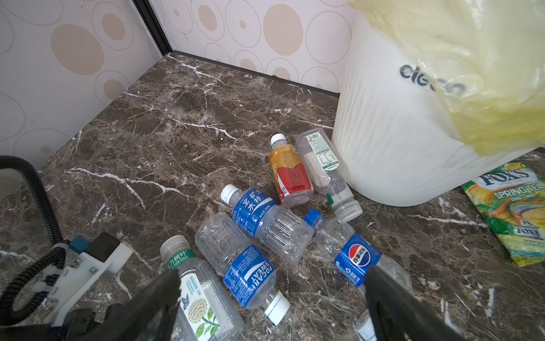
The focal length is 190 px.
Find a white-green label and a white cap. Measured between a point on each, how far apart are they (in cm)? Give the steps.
White-green label: at (324, 154), depth ~ 33.0 cm
White cap: at (277, 309), depth ~ 24.1 cm
Gap in the image plane ~ 20.7 cm
Depth gap = 33.0 - 24.1 = 8.9 cm
Distance = sqrt(gap in the image plane**2 + depth gap**2) = sqrt(20.7**2 + 8.9**2) = 22.5 cm
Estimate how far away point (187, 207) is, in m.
0.364
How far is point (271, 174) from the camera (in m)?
0.387
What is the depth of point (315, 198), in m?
0.356
